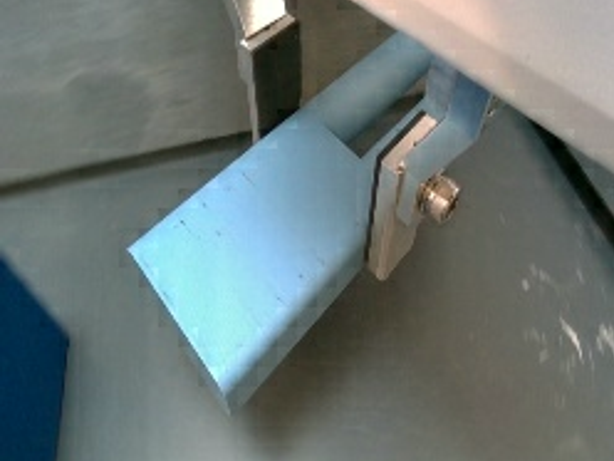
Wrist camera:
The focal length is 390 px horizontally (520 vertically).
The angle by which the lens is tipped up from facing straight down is 42°.
